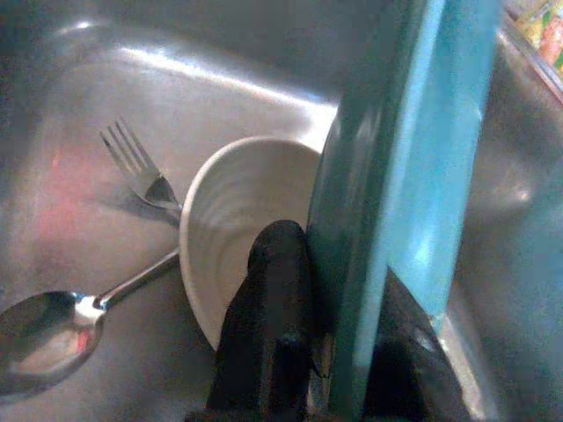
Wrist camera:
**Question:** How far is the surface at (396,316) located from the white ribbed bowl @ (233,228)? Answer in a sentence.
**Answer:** As the crow flies, the surface at (396,316) to the white ribbed bowl @ (233,228) is 7.0in.

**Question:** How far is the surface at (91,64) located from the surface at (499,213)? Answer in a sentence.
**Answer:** As the crow flies, the surface at (91,64) to the surface at (499,213) is 12.1in.

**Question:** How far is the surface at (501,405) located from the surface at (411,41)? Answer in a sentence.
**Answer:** As the crow flies, the surface at (501,405) to the surface at (411,41) is 11.5in.

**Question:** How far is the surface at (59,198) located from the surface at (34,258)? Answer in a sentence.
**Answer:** As the crow flies, the surface at (59,198) to the surface at (34,258) is 1.4in.

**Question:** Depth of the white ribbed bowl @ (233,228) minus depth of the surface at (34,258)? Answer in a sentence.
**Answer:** The additional distance from the camera to the white ribbed bowl @ (233,228), beyond the surface at (34,258), is 2.6in.

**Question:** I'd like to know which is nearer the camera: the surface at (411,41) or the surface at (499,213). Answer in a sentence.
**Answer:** Out of the surface at (411,41) and the surface at (499,213), closest to the camera is the surface at (411,41).

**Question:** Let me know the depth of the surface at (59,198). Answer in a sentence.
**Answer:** The z-distance from the camera to the surface at (59,198) is 7.4in.

